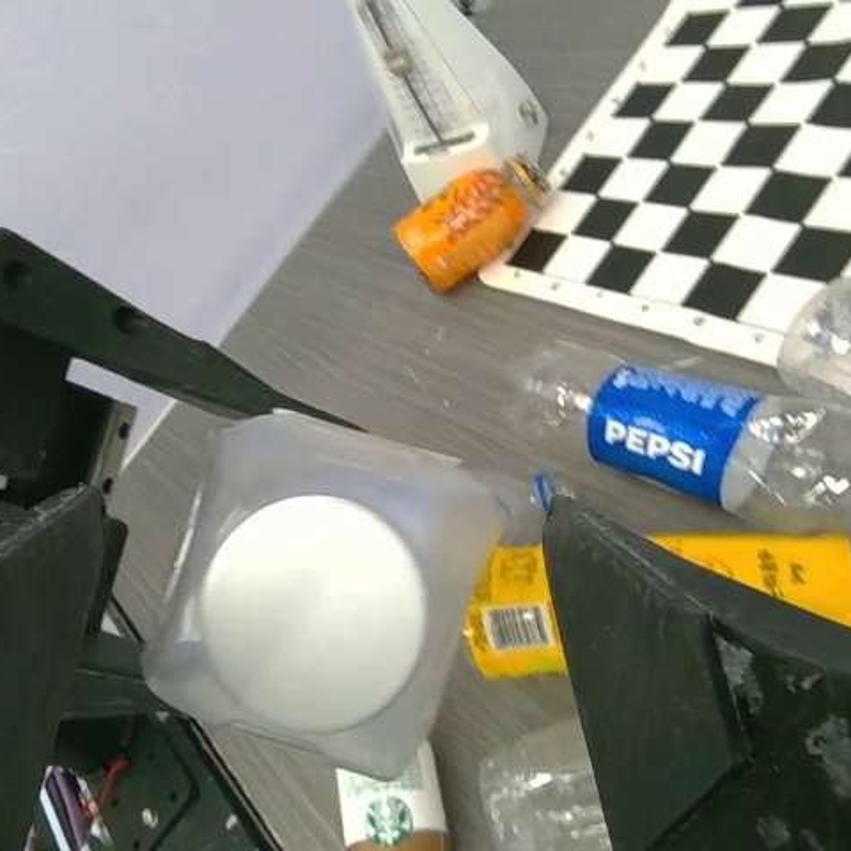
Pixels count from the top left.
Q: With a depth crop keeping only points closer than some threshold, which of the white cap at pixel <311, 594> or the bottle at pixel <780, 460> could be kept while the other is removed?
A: the white cap
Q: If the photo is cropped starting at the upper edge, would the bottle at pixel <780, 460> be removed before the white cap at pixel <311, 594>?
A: yes
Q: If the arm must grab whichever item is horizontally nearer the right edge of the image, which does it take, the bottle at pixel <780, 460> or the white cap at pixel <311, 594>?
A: the bottle
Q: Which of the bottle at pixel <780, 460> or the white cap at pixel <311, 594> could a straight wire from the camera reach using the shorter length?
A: the white cap
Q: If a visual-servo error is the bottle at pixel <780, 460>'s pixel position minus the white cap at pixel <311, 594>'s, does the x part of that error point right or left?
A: right
